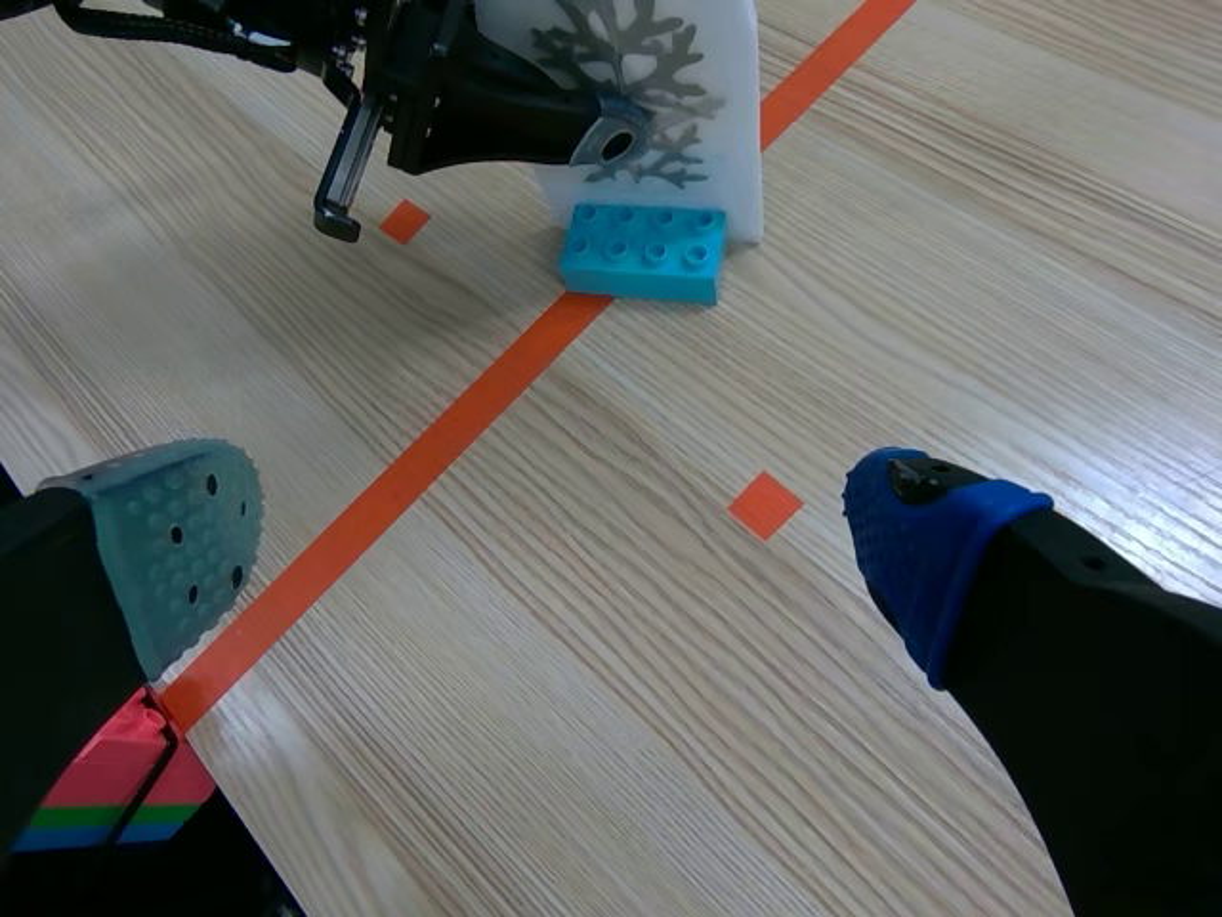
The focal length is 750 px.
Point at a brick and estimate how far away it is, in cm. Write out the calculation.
Pixel: (644, 251)
Edge pixels: (564, 244), (722, 258)
Span in pixels = sqrt((722 - 564)^2 + (258 - 244)^2) = 159 px
Real span: about 6.6 cm
Depth = focal length * real span / span in pixels = 750 * 6.6 / 159 = 31.1 cm
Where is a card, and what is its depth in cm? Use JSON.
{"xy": [669, 58], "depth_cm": 24.1}
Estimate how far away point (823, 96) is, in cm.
35.1
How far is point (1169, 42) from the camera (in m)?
0.334
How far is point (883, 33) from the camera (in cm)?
36.1
